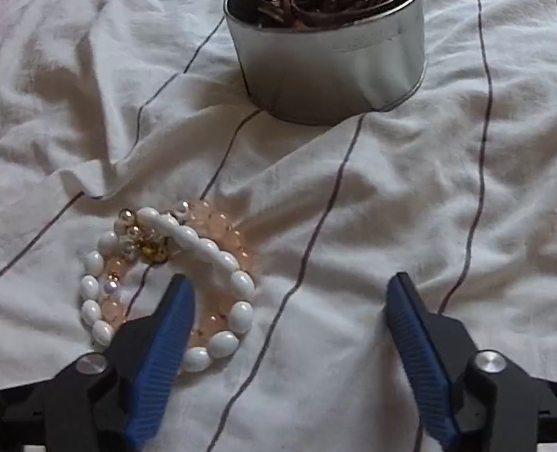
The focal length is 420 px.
the spot at x=40, y=105 distance from lens (millimeters):
208
viewer distance to the spot at x=22, y=246 (millimeters):
144
estimated 3D distance, the spot at x=215, y=103 to the spot at x=327, y=329 (millimeters):
115
depth reading for the spot at x=215, y=103 (millimeters):
183
